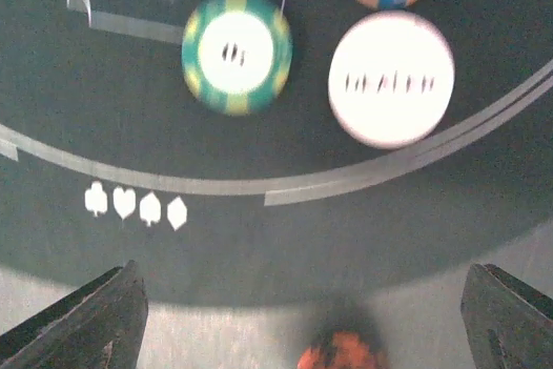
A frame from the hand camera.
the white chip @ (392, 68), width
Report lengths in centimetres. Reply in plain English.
Around 4.7 centimetres, I'd say.

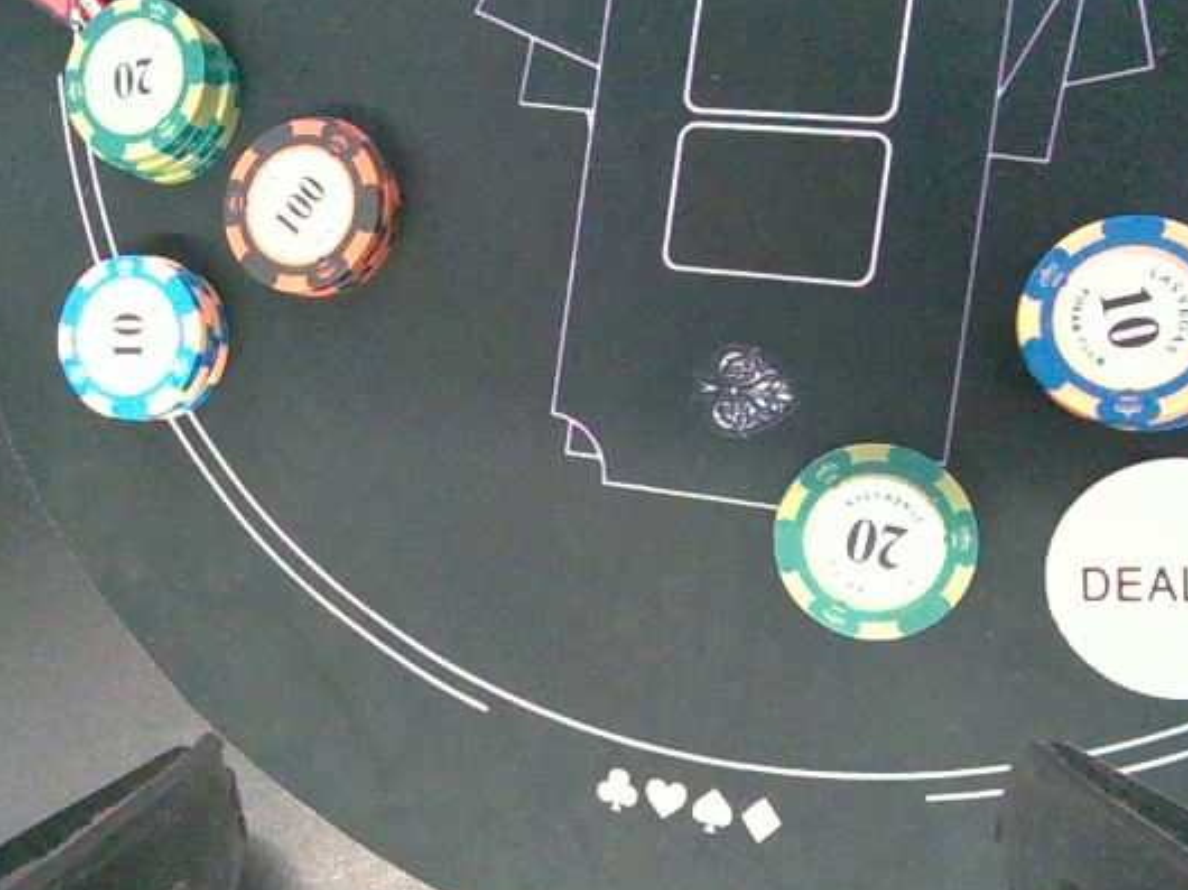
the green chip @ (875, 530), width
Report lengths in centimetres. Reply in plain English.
Around 4.0 centimetres, I'd say.

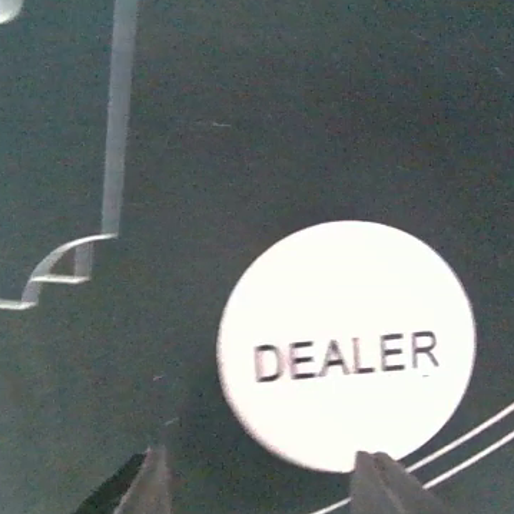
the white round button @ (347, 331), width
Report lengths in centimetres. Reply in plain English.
Around 4.9 centimetres, I'd say.

